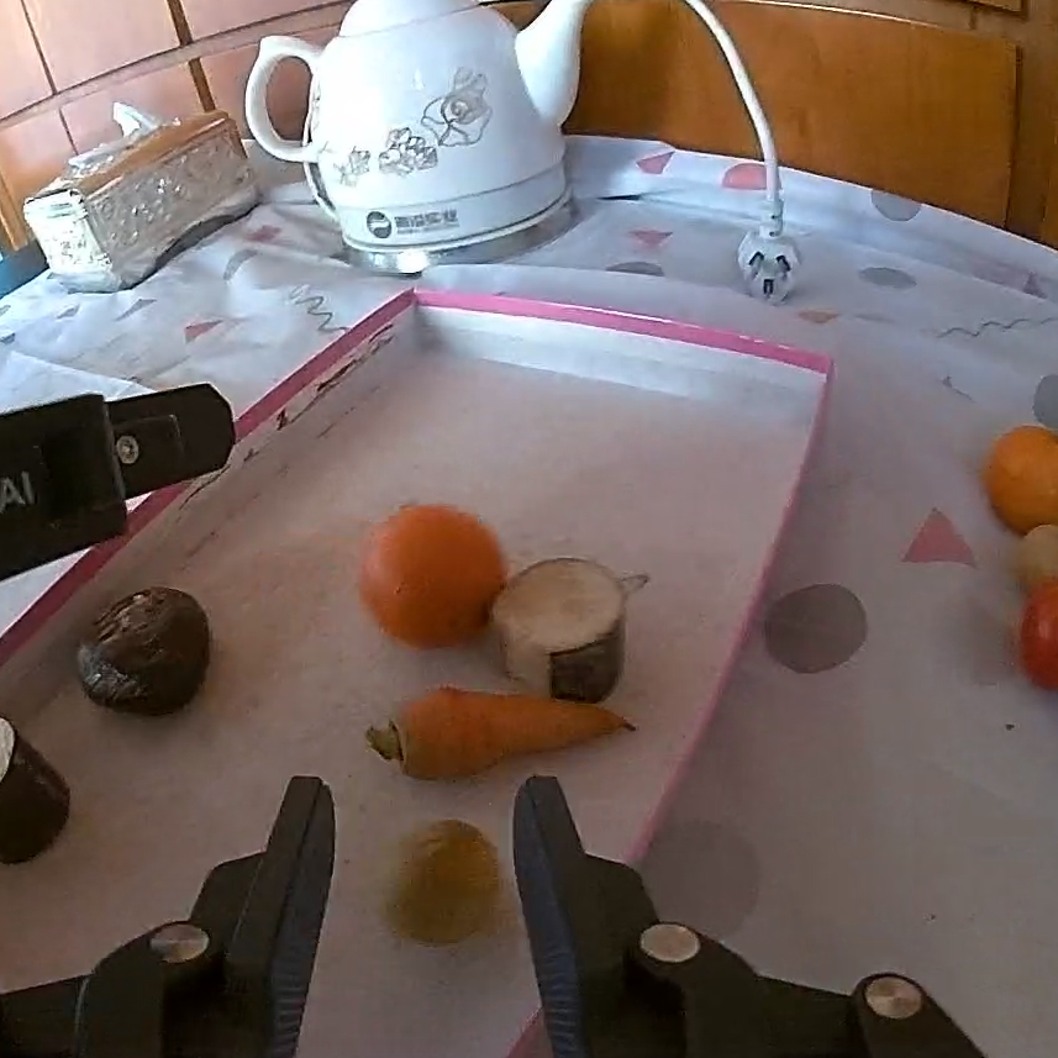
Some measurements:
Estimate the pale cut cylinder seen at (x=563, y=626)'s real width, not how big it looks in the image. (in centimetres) 3.3 centimetres
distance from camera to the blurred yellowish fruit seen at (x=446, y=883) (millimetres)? 147 millimetres
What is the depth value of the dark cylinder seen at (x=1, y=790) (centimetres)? 17.3 centimetres
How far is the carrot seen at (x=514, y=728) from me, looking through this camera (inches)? 6.9 inches
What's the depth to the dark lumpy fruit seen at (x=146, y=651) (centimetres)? 20.3 centimetres
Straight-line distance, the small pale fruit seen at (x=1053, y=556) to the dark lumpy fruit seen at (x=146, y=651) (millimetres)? 270 millimetres
